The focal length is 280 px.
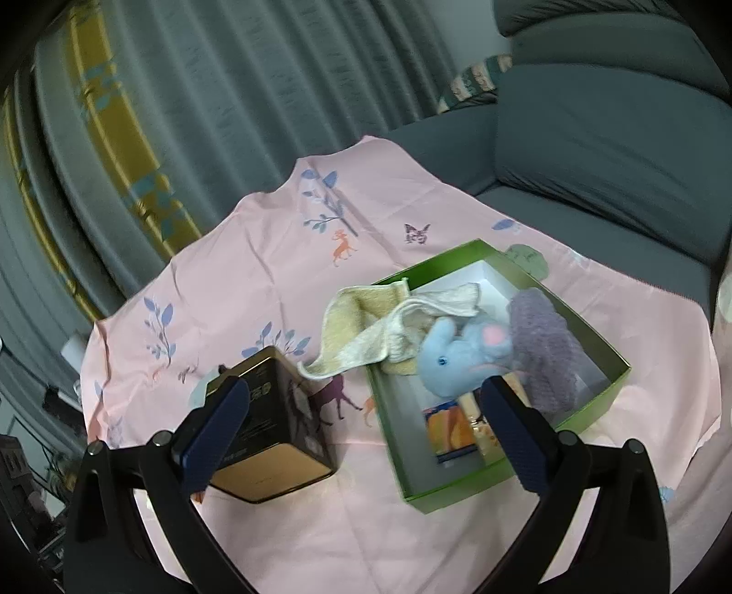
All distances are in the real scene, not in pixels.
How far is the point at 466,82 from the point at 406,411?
0.968m

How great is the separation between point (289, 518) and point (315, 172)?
66.8 centimetres

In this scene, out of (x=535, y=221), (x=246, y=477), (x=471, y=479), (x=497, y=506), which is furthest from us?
(x=535, y=221)

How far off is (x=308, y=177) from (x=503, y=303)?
52.0 cm

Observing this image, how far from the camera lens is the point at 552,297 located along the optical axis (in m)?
0.232

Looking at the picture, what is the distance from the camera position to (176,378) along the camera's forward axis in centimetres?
51.1

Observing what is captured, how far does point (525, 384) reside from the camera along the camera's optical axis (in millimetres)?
192

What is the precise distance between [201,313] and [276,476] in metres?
0.522

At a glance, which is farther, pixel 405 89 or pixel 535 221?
pixel 405 89

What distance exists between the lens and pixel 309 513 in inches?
8.73

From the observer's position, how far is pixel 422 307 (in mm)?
250

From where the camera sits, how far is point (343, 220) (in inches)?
22.97

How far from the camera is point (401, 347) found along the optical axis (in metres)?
0.264

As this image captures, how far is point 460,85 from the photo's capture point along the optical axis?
0.697 meters

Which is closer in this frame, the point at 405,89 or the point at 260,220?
the point at 260,220

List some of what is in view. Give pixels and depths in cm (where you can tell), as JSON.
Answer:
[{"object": "cream towel", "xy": [394, 329], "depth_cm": 24.7}, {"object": "grey sofa", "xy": [609, 151]}, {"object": "green box", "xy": [609, 389]}, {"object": "blue plush elephant", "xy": [458, 357], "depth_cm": 24.0}]

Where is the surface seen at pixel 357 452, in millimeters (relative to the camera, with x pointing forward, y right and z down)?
(262, -10, 160)

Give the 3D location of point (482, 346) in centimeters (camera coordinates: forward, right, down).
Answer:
(22.8, 10.0, 4.1)
